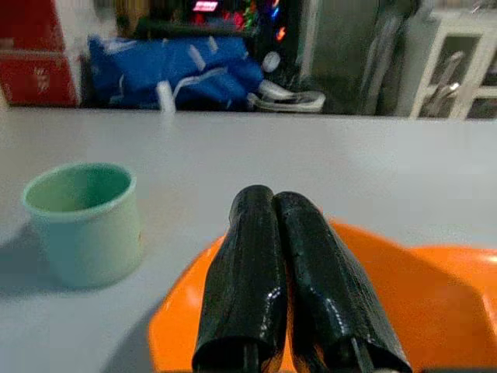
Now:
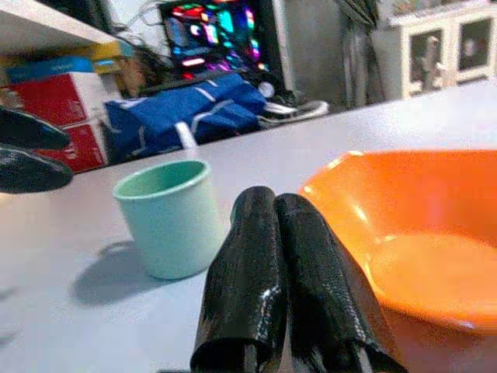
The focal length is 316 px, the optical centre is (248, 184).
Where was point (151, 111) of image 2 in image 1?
[135, 62]
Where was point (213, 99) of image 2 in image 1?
[205, 65]
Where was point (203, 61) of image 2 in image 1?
[214, 8]
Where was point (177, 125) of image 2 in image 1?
[159, 84]
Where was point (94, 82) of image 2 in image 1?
[82, 7]
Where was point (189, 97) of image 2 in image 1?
[179, 56]
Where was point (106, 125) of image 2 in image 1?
[87, 61]
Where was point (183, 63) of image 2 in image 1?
[195, 2]
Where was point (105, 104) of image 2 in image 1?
[88, 38]
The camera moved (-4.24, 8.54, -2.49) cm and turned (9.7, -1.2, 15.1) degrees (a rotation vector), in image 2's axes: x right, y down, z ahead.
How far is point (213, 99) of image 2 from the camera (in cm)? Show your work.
In image 1: (205, 65)
Lens distortion: small
Without the rotation = (205, 65) rotated by (-9.7, 1.2, -15.1) degrees = (192, 136)
Shift in y = 136 - 99 = 37 px
Pixels from centre = 136 - 184 = -48 px
Depth = (focal length * move down - pixels from centre * move ahead) / shift = (316 * 8.54 - (-48) * (-2.49)) / 37 = (2698.64 - 119.52) / 37 = 2579.12 / 37 = 69.7 cm
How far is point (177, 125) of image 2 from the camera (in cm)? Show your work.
In image 1: (159, 84)
Lens distortion: small
Without the rotation = (159, 84) rotated by (-9.7, 1.2, -15.1) degrees = (153, 165)
Shift in y = 165 - 125 = 40 px
Pixels from centre = 165 - 184 = -19 px
Depth = (focal length * move down - pixels from centre * move ahead) / shift = (316 * 8.54 - (-19) * (-2.49)) / 40 = (2698.64 - 47.31) / 40 = 2651.33 / 40 = 66.3 cm
